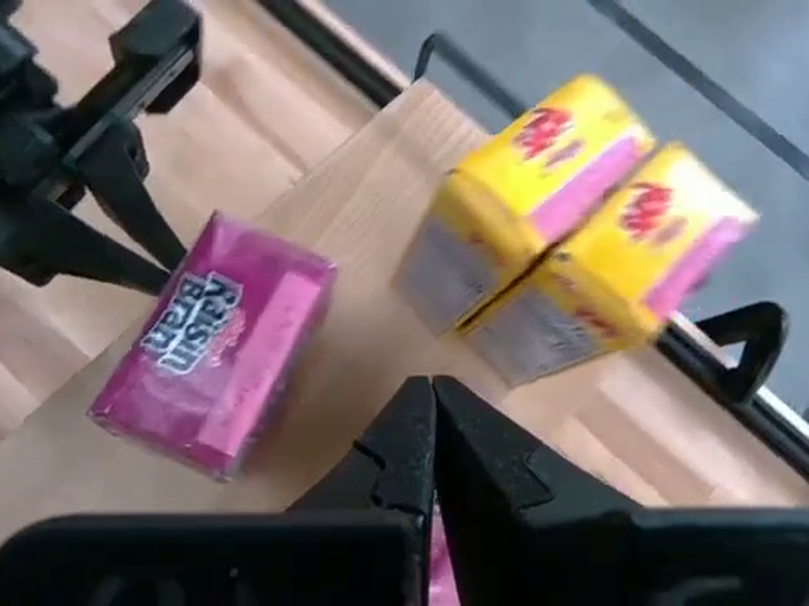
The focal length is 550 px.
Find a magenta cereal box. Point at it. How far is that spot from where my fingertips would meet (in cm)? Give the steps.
Where the fingertips would meet: pixel (436, 397), depth ≈ 10.9 cm
Magenta cereal box: pixel (214, 344), depth ≈ 15.0 cm
Forward = object depth − fingertip depth = 15.0 − 10.9 = 4.1 cm
Right of the fingertips ≈ -5.7 cm
Down from the fingertips ≈ -0.7 cm
Total distance = √(forward² + right² + down²) = √(4.1² + (-5.7)² + (-0.7)²) = 7.1 cm
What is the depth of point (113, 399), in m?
0.144
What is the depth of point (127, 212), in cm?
21.3
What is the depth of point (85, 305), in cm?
41.3
